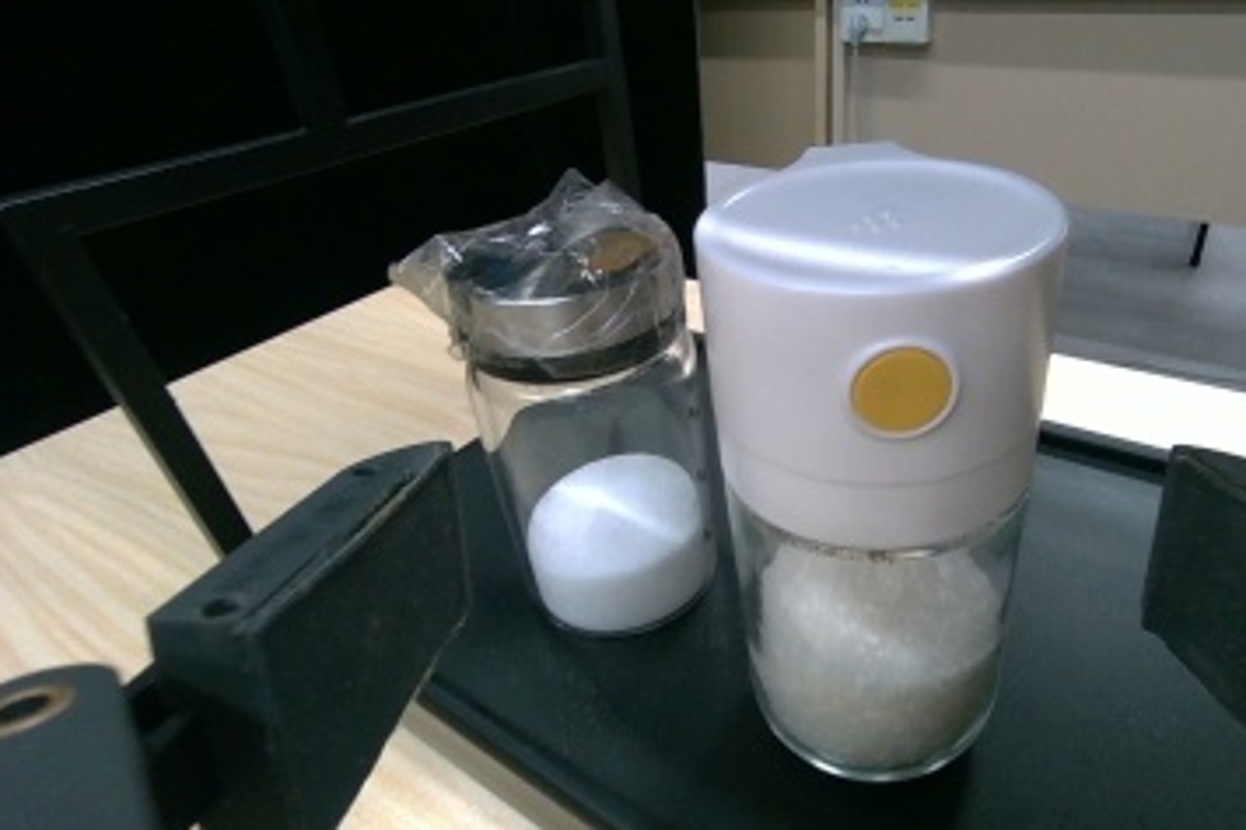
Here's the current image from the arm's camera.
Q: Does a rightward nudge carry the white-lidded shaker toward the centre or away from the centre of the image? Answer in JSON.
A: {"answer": "away from the centre"}
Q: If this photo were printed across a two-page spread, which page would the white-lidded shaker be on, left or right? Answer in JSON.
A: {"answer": "right"}
